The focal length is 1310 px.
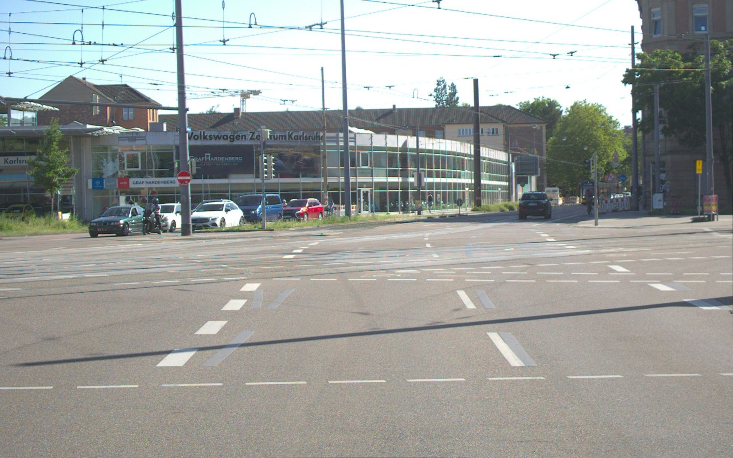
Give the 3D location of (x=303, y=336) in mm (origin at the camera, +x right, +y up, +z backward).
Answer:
(-691, -1274, -15005)

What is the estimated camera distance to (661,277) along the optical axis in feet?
78.7

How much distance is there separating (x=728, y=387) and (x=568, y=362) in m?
2.06

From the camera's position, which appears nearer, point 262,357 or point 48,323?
point 262,357

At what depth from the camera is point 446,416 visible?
9466 millimetres

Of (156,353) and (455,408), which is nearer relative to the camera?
(455,408)

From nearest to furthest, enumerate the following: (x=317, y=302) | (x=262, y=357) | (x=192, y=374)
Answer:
(x=192, y=374)
(x=262, y=357)
(x=317, y=302)

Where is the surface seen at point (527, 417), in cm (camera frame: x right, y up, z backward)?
(118, -138, -944)

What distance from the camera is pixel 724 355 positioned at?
13.4m

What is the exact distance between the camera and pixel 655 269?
2600 cm

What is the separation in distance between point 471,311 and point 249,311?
9.92ft

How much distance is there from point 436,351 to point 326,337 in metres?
1.84

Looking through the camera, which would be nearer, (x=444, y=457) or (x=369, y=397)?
(x=444, y=457)

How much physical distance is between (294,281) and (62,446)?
14.7 metres

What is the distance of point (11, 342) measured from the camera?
14440 millimetres

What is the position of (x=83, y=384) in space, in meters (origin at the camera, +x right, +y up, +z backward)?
(-2.42, -1.38, -11.31)

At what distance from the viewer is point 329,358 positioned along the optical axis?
42.5ft

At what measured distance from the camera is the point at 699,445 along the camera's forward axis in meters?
8.30

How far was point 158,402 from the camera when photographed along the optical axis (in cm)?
1019

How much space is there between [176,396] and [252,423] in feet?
5.08

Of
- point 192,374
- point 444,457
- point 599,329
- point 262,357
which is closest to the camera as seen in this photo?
point 444,457

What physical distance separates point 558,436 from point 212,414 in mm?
2553

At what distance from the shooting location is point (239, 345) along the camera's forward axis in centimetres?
1416
